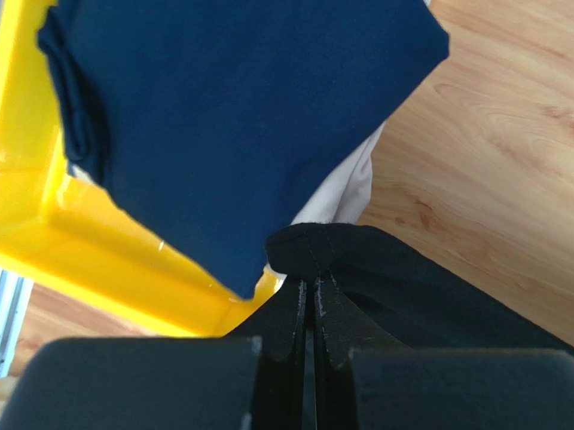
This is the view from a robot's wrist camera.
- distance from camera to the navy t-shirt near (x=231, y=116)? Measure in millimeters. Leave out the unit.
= 221
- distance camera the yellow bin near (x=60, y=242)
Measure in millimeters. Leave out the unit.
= 329
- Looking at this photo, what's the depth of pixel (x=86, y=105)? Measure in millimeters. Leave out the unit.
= 269
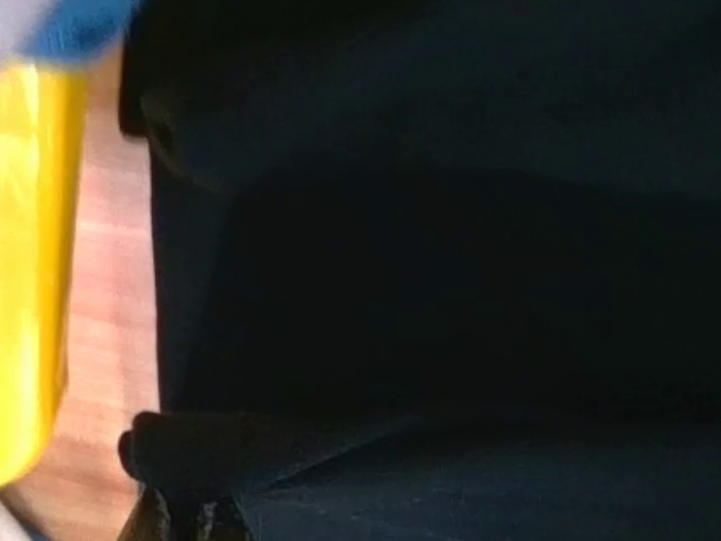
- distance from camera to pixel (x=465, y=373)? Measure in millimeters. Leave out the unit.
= 200
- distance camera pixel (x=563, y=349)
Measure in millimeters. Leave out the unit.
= 196
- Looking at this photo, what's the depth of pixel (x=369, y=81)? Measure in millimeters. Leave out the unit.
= 169
